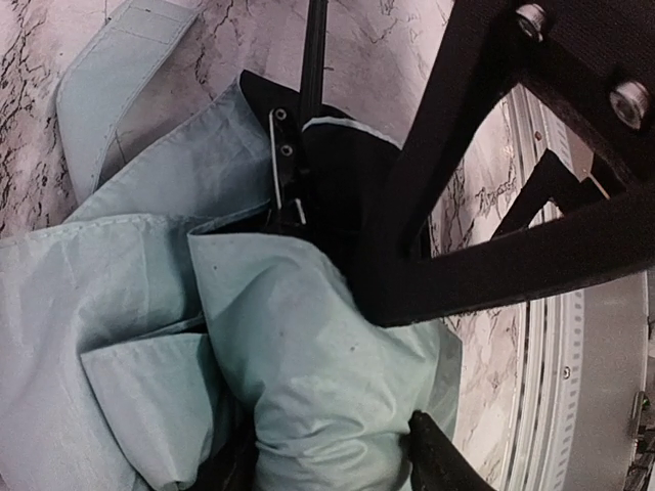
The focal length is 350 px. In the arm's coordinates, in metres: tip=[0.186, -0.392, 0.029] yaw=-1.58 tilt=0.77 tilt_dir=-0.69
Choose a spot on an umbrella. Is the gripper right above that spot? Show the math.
Umbrella: at (307, 338)
Spot straight below the gripper: (337, 432)
Error right in the picture ≈ -0.020 m
Error up in the picture ≈ 0.033 m
Picture right, in the arm's axes = (cos(yaw), sin(yaw)) = (cos(-1.58), sin(-1.58)) = (-0.009, -1.000)
Picture up, in the arm's axes = (-sin(yaw), cos(yaw)) = (1.000, -0.009)
Move = error right * picture right + error up * picture up = -0.020 * (-0.009, -1.000) + 0.033 * (1.000, -0.009) = (0.033, 0.020) m
Target = tip + move = (0.186, -0.392) + (0.033, 0.020) = (0.219, -0.372) m
Distance to move = sqrt(0.033^2 + 0.020^2) = 0.039 m
Lined up (within 0.02 m)? 0.039 >= 0.02, so no
